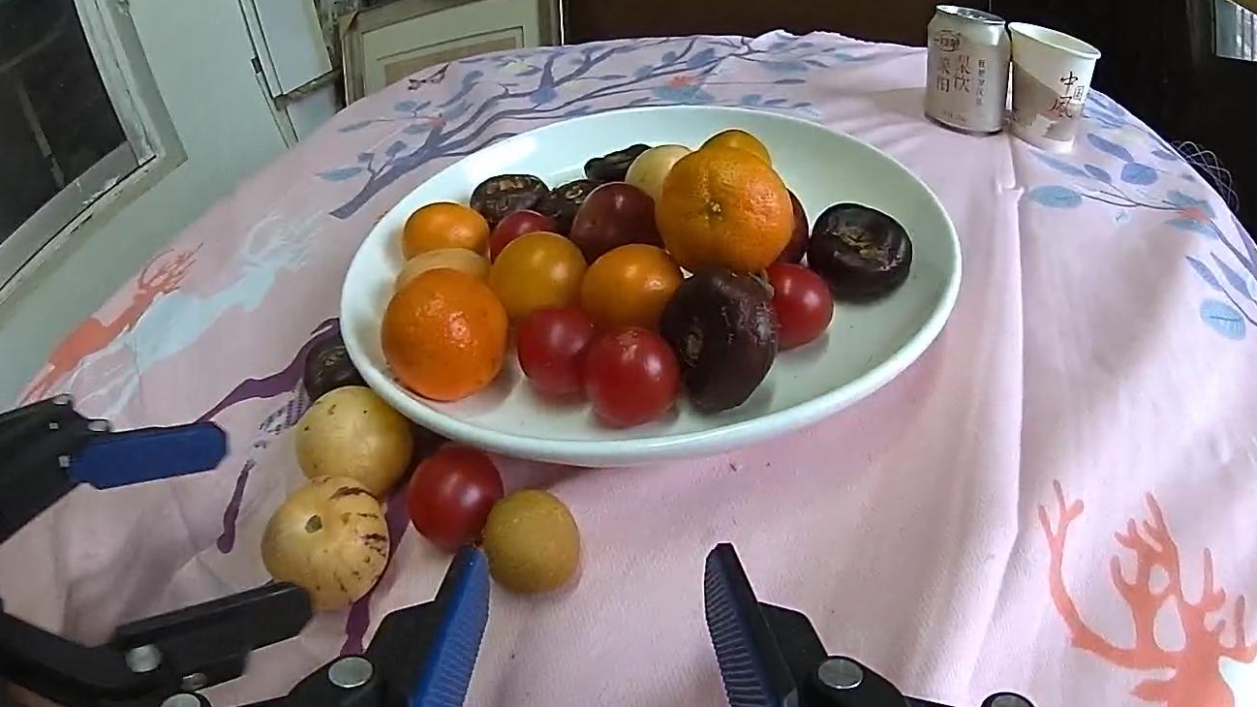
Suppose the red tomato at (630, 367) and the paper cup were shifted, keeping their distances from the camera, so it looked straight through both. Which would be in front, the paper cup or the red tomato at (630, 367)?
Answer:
the red tomato
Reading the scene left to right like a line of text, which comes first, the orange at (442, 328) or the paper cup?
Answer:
the orange
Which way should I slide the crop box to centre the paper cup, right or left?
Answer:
right
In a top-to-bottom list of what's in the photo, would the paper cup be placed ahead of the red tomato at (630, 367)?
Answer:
yes
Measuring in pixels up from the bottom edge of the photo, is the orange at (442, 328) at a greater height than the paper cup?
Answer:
no
